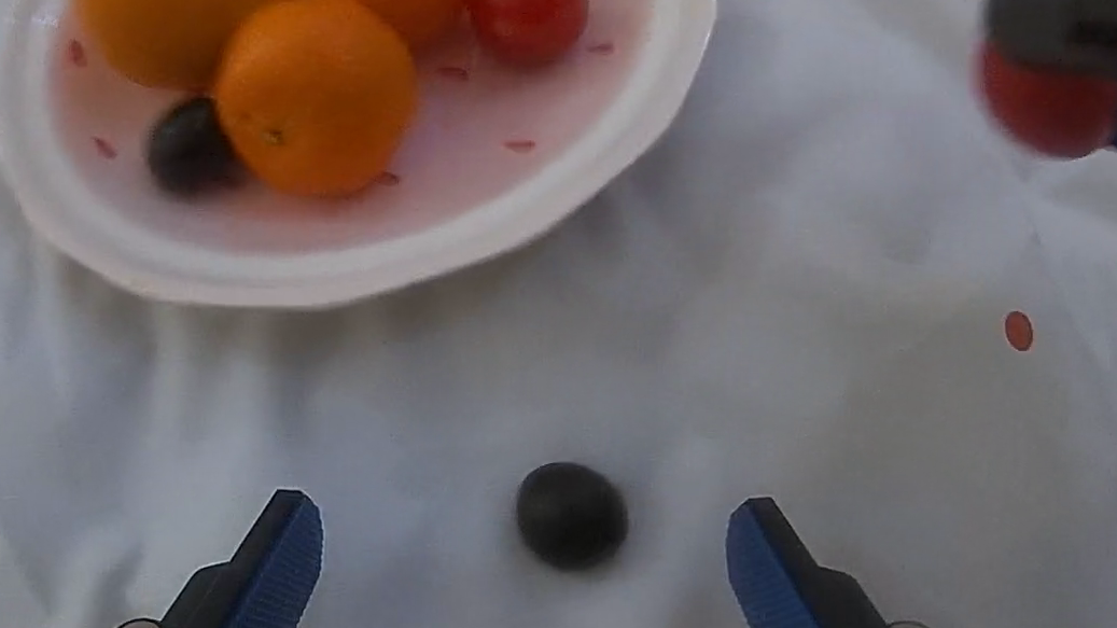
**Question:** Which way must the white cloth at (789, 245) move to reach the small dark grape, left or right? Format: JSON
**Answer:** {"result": "left"}

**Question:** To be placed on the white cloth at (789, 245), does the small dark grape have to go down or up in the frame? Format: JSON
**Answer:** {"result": "up"}

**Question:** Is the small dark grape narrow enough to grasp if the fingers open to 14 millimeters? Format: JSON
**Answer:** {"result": false}

